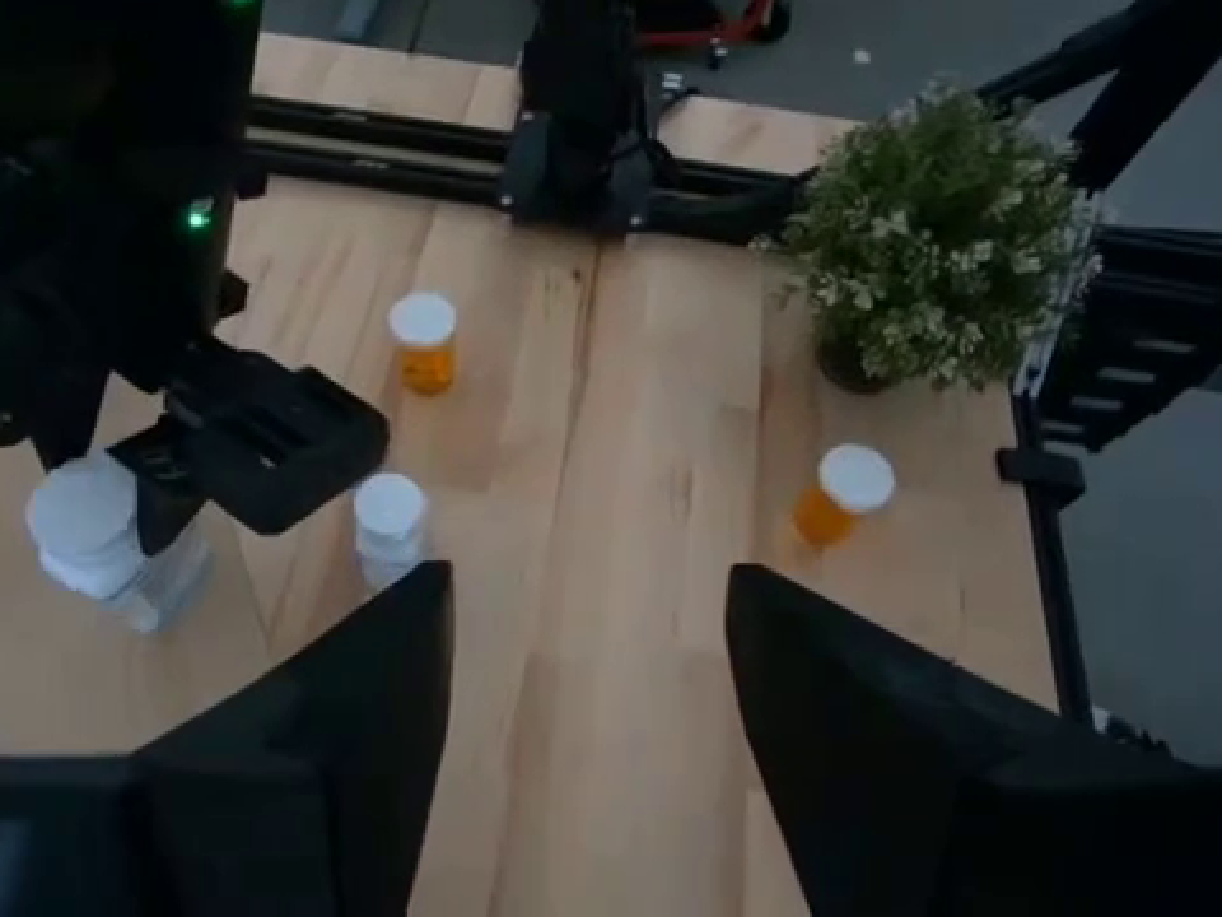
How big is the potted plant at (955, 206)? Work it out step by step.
Physical size ~ 16.9 cm
Edge pixels: (858, 369), (1010, 116)
Size in the image = sqrt((1010 - 858)**2 + (369 - 116)**2) = 295 px
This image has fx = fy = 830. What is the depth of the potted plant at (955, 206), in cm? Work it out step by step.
Distance from the camera = focal length * physical size / size in the image = 830 * 16.9 / 295 = 47.5 cm
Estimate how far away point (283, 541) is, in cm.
54.2
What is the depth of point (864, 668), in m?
0.076
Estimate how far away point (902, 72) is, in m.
2.150
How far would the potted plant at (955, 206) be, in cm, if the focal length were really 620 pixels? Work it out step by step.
Distance from the camera = focal length * physical size / size in the image = 620 * 16.9 / 295 = 35.5 cm
